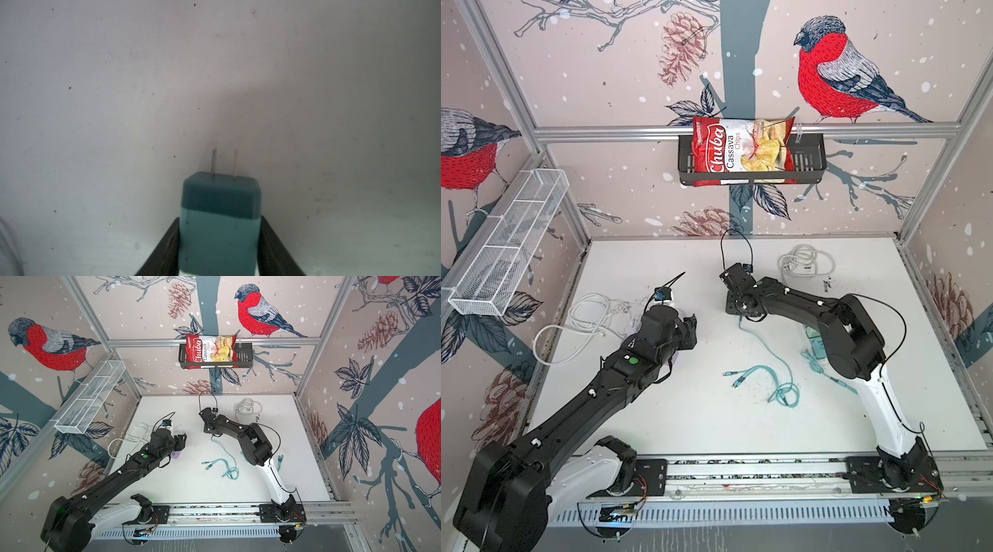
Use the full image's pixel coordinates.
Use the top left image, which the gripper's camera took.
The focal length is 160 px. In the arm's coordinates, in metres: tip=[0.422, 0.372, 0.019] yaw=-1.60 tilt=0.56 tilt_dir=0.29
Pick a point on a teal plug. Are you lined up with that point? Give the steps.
Teal plug: at (220, 198)
Spot straight below the gripper: (218, 224)
Error right in the image ≈ 0.004 m
Error up in the image ≈ 0.020 m
Image right, in the arm's axes = (cos(yaw), sin(yaw)) = (cos(-1.60), sin(-1.60)) = (-0.029, -1.000)
Image up, in the arm's axes = (-sin(yaw), cos(yaw)) = (1.000, -0.029)
Move = error right × image right + error up × image up = 0.004 × (-0.029, -1.000) + 0.020 × (1.000, -0.029) = (0.020, -0.005) m
New position = tip + move = (0.422, 0.372) + (0.020, -0.005) = (0.442, 0.367) m
Distance to move = √(0.020² + (-0.005)²) = 0.021 m
Lined up (within 0.02 m)? 0.021 ≥ 0.02, so no
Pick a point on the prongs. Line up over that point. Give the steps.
Prongs: at (213, 162)
Spot straight below the gripper: (218, 224)
Error right in the image ≈ -0.004 m
Error up in the image ≈ 0.035 m
Image right, in the arm's axes = (cos(yaw), sin(yaw)) = (cos(-1.60), sin(-1.60)) = (-0.029, -1.000)
Image up, in the arm's axes = (-sin(yaw), cos(yaw)) = (1.000, -0.029)
Move = error right × image right + error up × image up = -0.004 × (-0.029, -1.000) + 0.035 × (1.000, -0.029) = (0.035, 0.003) m
New position = tip + move = (0.422, 0.372) + (0.035, 0.003) = (0.457, 0.375) m
Distance to move = √(0.035² + 0.003²) = 0.035 m
Already lined up (within 0.02 m)? 0.035 ≥ 0.02, so no
